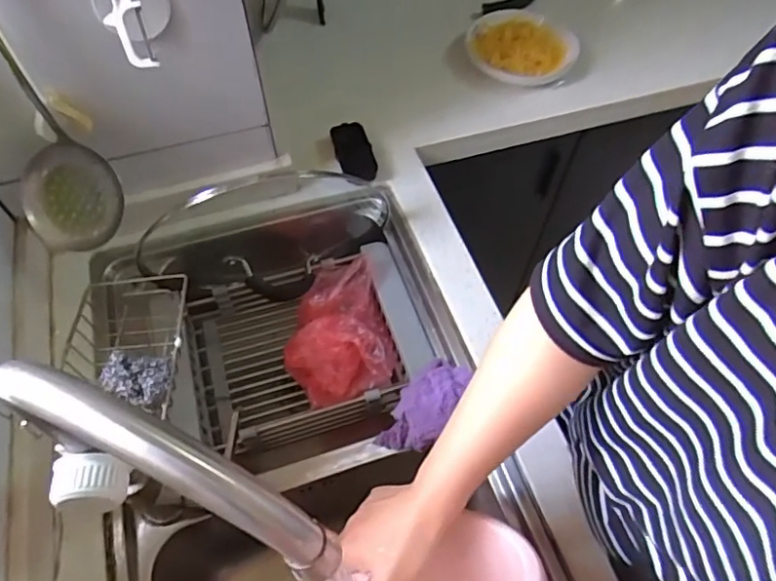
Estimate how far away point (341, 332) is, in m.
0.692
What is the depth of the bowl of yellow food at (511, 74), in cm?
97.5
